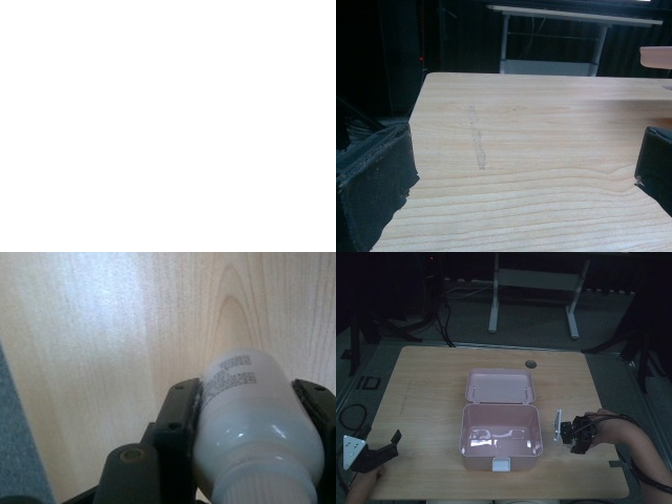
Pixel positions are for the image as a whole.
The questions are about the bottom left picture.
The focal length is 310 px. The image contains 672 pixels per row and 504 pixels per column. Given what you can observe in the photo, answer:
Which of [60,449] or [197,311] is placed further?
[60,449]

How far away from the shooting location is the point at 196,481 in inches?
3.08

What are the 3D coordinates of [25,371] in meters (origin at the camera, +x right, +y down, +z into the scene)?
(-0.079, -0.003, 0.190)

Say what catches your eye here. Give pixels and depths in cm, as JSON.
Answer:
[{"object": "white bottle", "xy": [256, 436], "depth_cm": 6.9}]

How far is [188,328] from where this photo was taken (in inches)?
6.70

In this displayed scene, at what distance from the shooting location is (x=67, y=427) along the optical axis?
20.2cm

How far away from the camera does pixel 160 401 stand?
188 millimetres

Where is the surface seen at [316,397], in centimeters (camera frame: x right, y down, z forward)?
(4.4, 0.6, 8.6)

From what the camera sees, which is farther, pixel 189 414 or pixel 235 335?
pixel 235 335

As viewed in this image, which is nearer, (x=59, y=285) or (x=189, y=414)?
(x=189, y=414)

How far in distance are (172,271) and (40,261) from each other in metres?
0.064

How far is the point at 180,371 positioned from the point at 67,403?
0.070 metres

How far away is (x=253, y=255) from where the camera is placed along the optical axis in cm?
15.3

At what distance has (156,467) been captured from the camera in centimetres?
6.8

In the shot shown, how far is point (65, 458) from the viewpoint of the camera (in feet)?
0.693

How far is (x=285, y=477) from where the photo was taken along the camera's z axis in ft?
0.198

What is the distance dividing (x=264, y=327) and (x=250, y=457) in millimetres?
116

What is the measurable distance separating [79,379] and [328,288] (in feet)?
0.480
